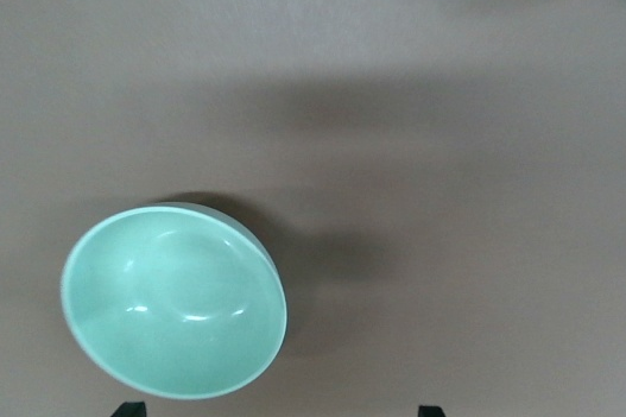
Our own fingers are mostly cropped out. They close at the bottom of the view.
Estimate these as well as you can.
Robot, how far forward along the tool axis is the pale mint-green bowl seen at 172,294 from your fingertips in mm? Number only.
159
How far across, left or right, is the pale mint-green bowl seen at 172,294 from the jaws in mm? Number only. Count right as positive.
-88
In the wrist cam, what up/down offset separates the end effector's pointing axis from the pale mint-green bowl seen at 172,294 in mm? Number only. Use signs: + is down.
-9
